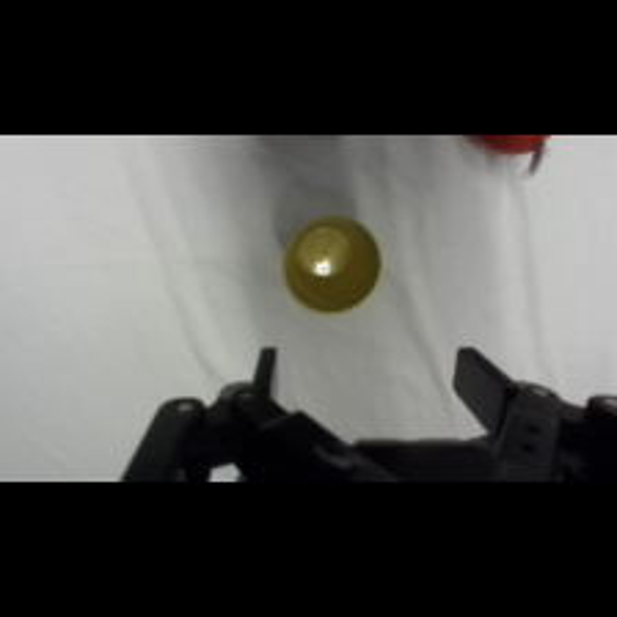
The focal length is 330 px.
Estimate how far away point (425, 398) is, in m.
0.392
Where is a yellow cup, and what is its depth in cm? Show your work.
Pixel: (331, 265)
Endpoints: (299, 299), (367, 231)
Span in the image = √((367 - 299)² + (299 - 231)²) = 96 px
Real span ≈ 9.5 cm
Depth = focal length × real span / span in the image = 330 × 9.5 / 96 = 32.7 cm
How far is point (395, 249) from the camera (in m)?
0.342
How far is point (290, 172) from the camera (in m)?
0.319
